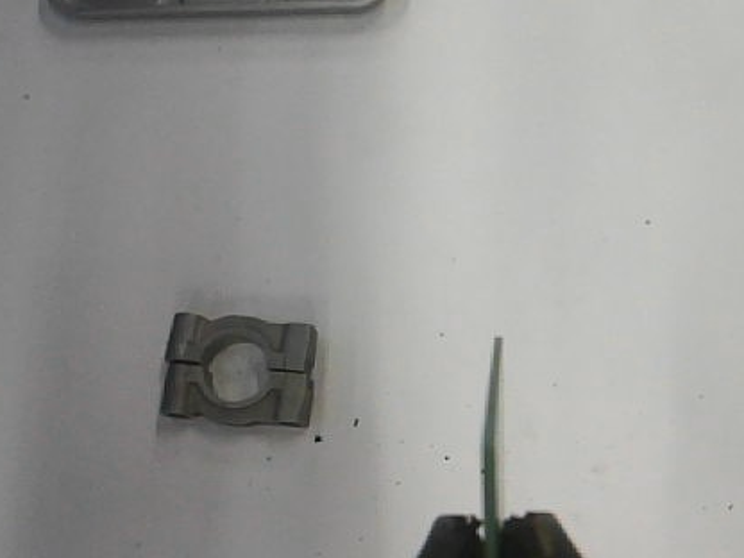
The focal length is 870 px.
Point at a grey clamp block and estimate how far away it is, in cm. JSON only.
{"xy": [281, 401], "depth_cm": 31.5}
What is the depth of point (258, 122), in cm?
35.7
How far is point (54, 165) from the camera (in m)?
0.352
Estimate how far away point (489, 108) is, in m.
0.358
